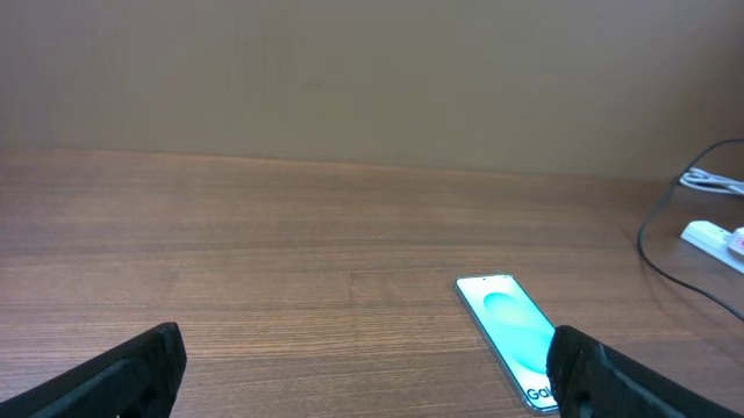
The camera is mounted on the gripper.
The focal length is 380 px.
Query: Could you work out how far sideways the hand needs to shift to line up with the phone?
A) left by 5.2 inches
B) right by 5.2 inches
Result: B
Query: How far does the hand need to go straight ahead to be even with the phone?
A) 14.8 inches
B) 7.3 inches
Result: B
